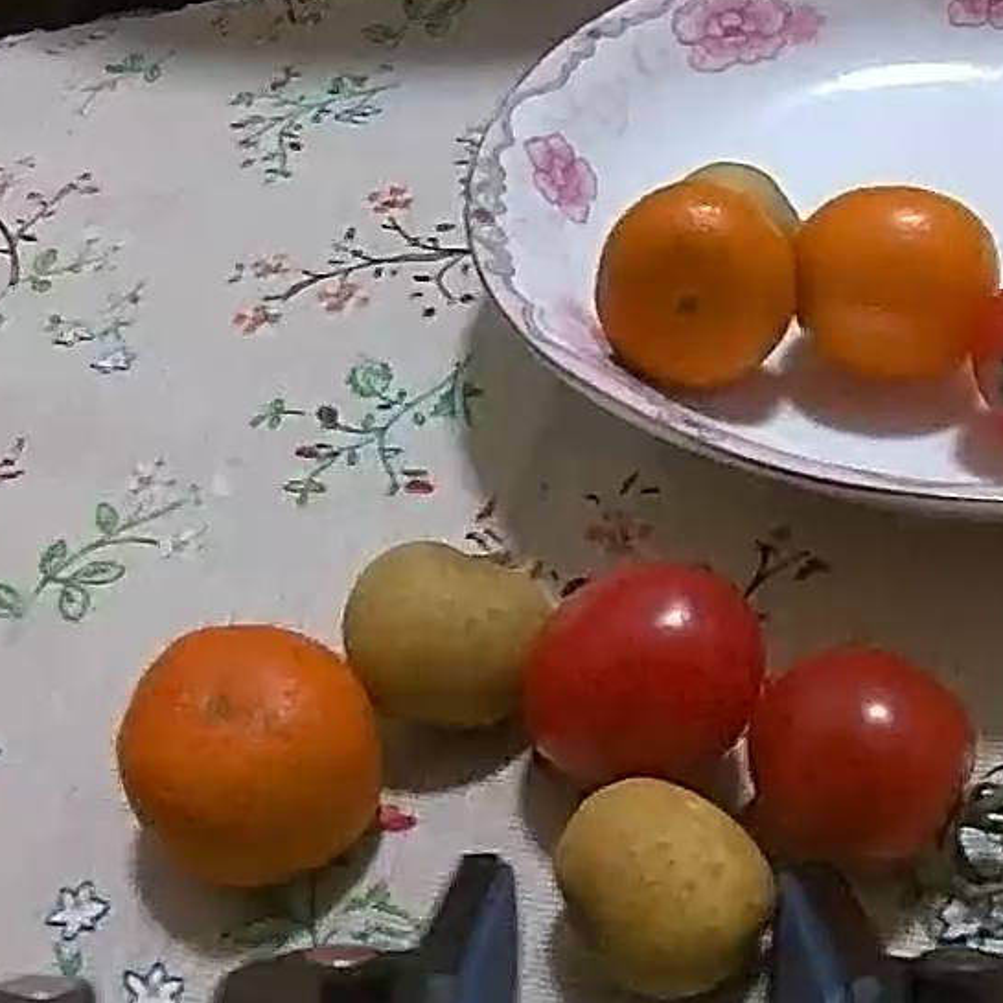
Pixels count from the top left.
If a hook dragged the tan fruit seen at (672, 895) horizontally until it reached the nearer side edge of the picture, would it move right or left?

Right.

Which way should the gripper drift, left or right, to bump into the tan fruit seen at (672, 895)?

Right.

